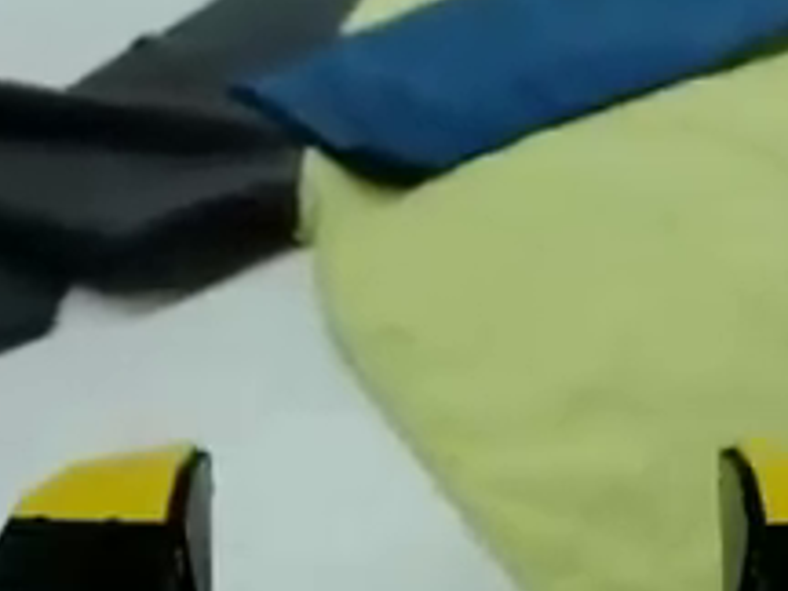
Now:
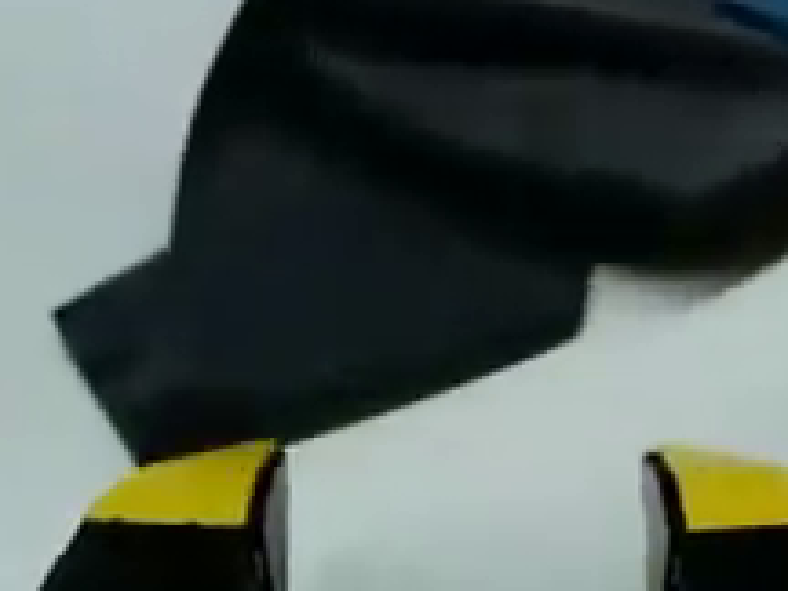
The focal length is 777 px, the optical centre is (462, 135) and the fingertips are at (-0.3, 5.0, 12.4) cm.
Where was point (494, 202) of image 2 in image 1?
[6, 241]
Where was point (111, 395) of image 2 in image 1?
out of view
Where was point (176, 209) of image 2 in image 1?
out of view
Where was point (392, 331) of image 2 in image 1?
out of view
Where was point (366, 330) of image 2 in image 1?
out of view
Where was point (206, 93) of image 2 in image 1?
out of view
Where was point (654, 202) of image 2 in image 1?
[89, 243]
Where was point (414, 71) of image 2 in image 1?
out of view
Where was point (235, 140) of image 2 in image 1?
out of view
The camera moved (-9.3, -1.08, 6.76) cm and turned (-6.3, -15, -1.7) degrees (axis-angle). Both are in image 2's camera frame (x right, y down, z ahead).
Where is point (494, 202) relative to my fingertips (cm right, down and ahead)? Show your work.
Same point in image 1: (6, 241)
Lens distortion: too large to triangulate
Depth by eye ≈ 18.1 cm
Right of the camera = (x − centre x) × depth / focal length = (494 − 462) × 18.1 / 777 = 0.7 cm
Down from the camera = (y − centre y) × depth / focal length = (202 − 135) × 18.1 / 777 = 1.6 cm
Offset = (right, down, depth) − fingertips = (0.7, 1.6, 18.1) − (-0.3, 5.0, 12.4) = (1.0, -3.4, 5.7) cm
If I closed now, would that point be between the fingertips? no
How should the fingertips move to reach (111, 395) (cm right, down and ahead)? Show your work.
Same point in image 1: out of view, so can't triangulate
Depth by eye ≈ 15.2 cm
Right of the camera ≈ -7.7 cm
Down from the camera ≈ 5.7 cm
Offset = (right, down, depth) − fingertips = (-7.7, 5.7, 15.2) − (-0.3, 5.0, 12.4) = (-7.4, 0.7, 2.8) cm
If I closed now, would that point be between the fingertips? no
